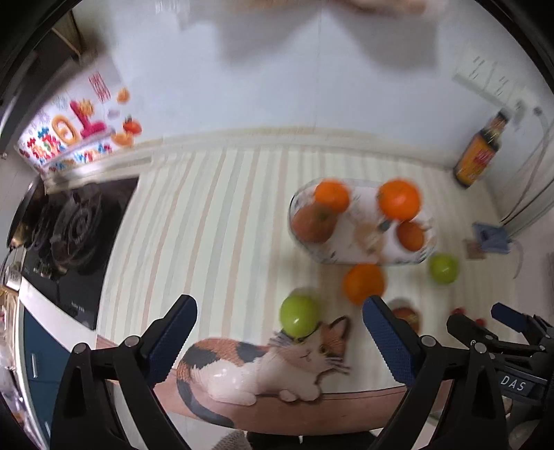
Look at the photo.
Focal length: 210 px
The spot at pixel (173, 192) and the printed cat at (263, 360) differ in depth, and the closer of them is the printed cat at (263, 360).
Looking through the camera, the green apple at (300, 316) is about 26.4cm away.
The z-distance from the camera to the spot at pixel (280, 151) is 45.5cm.
